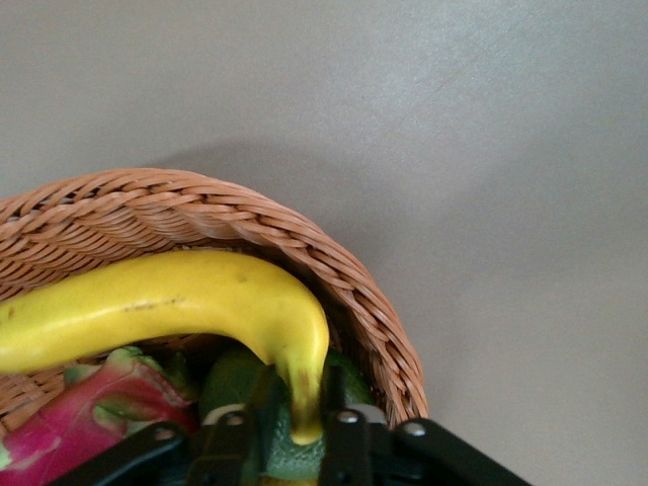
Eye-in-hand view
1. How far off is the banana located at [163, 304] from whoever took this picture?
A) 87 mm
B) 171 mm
B
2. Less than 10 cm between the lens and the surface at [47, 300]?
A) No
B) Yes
A
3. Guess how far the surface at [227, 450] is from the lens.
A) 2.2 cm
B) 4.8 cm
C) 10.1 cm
C
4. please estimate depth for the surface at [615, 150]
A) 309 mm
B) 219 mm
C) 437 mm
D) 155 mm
B
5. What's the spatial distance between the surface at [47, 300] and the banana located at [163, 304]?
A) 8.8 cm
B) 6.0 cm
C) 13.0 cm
B
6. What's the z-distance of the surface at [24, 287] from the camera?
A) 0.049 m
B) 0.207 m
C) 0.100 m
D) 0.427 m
B
